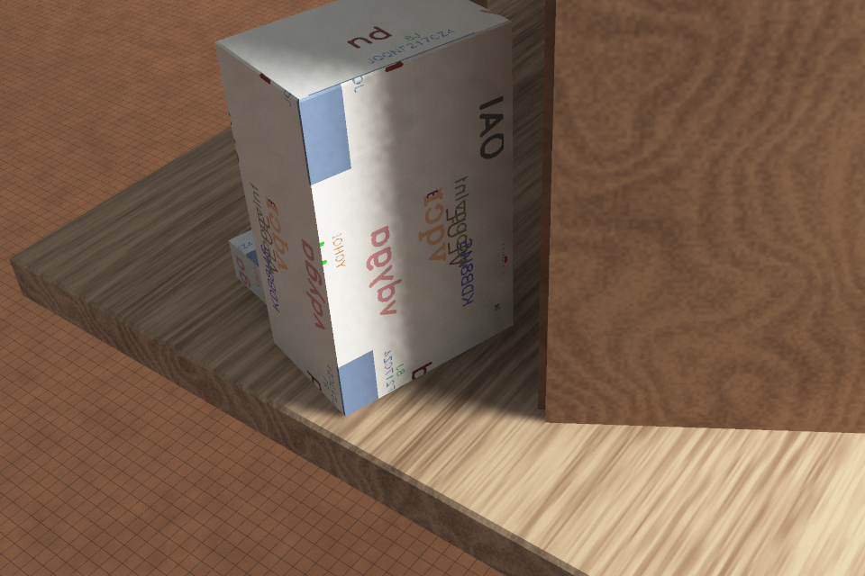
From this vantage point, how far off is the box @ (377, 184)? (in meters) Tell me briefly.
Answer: Around 0.407m.
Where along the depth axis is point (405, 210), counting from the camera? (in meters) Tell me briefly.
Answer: Roughly 0.423m from the viewpoint.
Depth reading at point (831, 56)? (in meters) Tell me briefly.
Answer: About 0.336m from the camera.
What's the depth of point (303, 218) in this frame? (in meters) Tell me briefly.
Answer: Its depth is about 0.407m.
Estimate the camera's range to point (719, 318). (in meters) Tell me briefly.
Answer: I'd say 0.410m.
